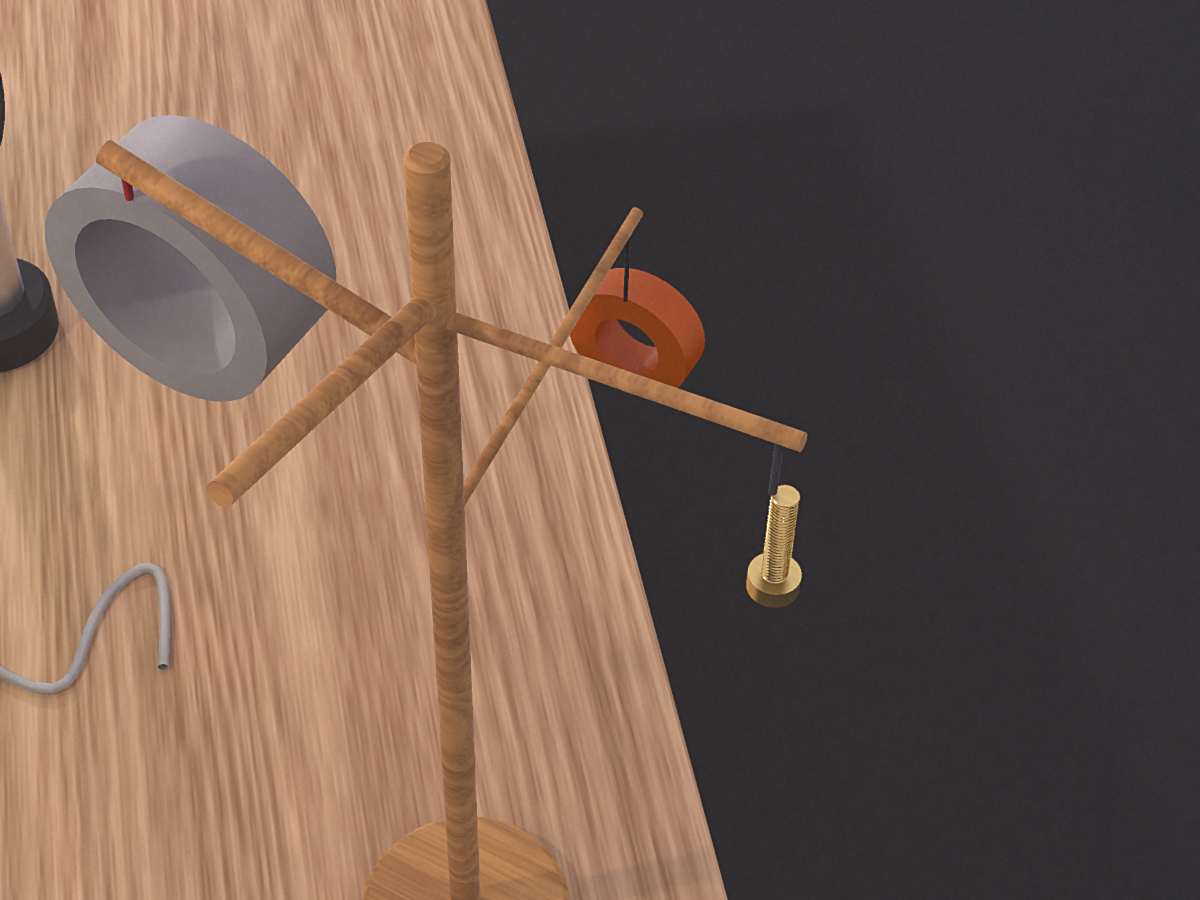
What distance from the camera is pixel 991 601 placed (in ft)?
7.084

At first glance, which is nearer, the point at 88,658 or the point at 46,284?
the point at 88,658

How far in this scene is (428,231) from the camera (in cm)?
69.5

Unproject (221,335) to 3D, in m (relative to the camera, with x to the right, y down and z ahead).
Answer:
(-0.154, -0.047, 0.855)

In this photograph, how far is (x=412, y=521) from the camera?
1.235 meters

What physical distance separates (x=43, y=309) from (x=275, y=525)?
21.2 cm

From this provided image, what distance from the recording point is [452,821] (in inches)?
38.73

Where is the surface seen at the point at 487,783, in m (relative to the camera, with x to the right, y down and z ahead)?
(-0.060, 0.178, 1.120)

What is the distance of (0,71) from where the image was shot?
149.2 cm

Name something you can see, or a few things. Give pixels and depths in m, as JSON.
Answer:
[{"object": "bolt", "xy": [776, 562], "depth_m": 0.730}]

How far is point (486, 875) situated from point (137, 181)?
452 mm

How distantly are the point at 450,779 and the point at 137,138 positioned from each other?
32.6cm

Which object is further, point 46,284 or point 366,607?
point 46,284

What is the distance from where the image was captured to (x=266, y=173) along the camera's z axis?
80.0cm

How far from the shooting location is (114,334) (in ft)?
2.791

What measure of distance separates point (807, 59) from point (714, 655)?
37.54 inches

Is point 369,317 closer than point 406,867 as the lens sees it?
Yes

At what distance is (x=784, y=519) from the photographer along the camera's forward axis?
71.3 cm
